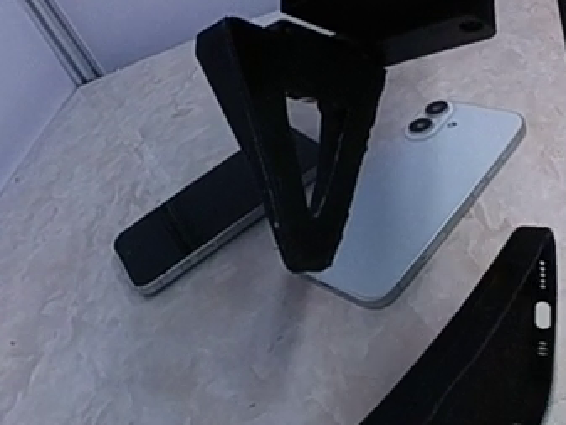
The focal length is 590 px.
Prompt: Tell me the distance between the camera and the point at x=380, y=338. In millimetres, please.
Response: About 256 millimetres from the camera.

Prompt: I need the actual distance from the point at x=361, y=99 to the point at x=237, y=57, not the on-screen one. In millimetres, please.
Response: Around 46 millimetres, point to point.

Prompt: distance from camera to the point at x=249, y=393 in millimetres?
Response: I'd estimate 262 millimetres.

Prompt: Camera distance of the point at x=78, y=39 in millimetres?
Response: I'd estimate 787 millimetres.

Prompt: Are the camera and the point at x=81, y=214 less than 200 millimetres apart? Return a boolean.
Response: False

